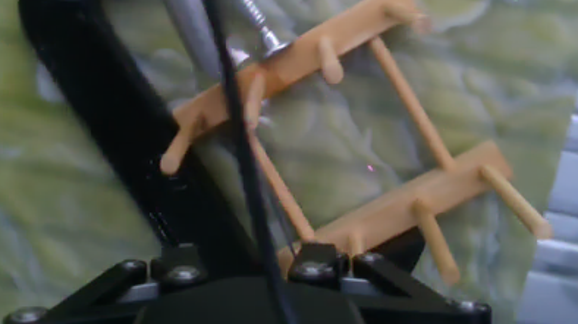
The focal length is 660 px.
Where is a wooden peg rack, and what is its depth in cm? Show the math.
Location: (468, 173)
Endpoints: (308, 31), (454, 282)
Size in pixels = √((454 - 308)² + (282 - 31)²) = 290 px
Actual size ≈ 15.7 cm
Distance = focal length × actual size / size in pixels = 660 × 15.7 / 290 = 35.7 cm
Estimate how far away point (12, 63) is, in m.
0.410
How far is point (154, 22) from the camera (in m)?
0.405
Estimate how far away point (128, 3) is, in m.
0.404
